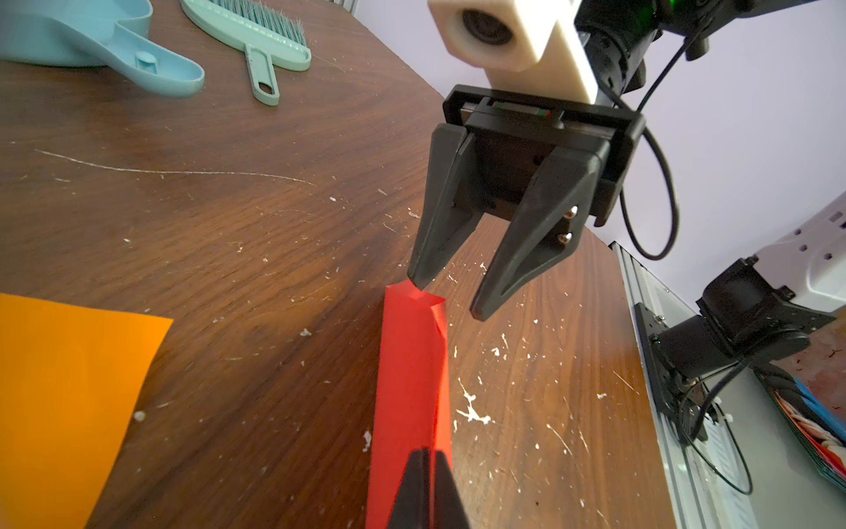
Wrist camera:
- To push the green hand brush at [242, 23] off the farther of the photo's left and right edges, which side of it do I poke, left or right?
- left
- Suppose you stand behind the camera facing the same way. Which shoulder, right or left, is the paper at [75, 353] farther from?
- right
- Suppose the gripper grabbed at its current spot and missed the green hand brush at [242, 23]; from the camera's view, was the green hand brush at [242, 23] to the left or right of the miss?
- left
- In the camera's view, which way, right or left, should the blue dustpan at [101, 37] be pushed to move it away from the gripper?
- left
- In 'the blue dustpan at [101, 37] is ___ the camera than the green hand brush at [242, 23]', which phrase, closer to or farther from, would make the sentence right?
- closer to
